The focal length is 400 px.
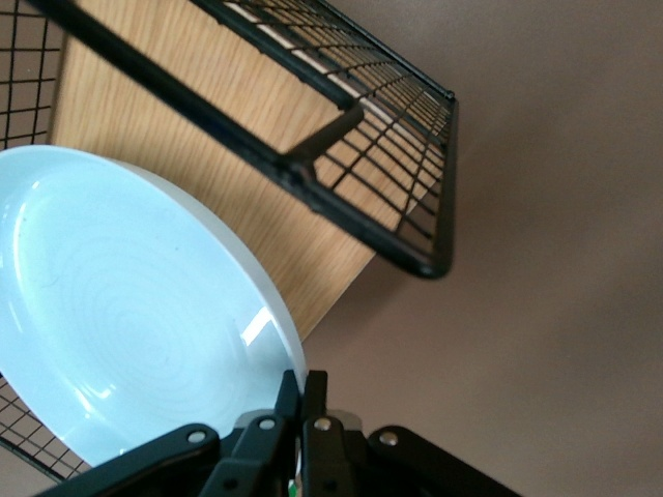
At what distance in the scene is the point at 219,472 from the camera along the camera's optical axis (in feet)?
0.299

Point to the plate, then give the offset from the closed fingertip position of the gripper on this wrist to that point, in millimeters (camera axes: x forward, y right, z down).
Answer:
[125, 312], offset (21, -86, -31)

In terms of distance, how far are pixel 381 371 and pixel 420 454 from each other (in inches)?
12.72

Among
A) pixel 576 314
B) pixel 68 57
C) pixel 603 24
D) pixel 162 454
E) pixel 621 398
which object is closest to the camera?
pixel 162 454

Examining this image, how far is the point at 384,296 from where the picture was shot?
0.373 m

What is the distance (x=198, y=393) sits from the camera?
193mm

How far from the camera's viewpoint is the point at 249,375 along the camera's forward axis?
6.83 inches

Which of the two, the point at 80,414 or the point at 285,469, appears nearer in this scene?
the point at 285,469

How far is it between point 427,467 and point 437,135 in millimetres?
131

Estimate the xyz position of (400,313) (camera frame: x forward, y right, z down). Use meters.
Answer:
(0.378, 0.062, 0.059)

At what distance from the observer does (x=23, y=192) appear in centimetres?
16.5

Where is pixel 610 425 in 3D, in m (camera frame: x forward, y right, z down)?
(0.377, 0.263, 0.166)

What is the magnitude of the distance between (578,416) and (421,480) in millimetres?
374

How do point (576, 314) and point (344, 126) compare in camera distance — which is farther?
point (576, 314)

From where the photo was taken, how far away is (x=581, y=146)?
277mm

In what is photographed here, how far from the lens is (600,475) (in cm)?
41.0

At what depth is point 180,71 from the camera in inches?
6.15

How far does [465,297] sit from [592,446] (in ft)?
0.700
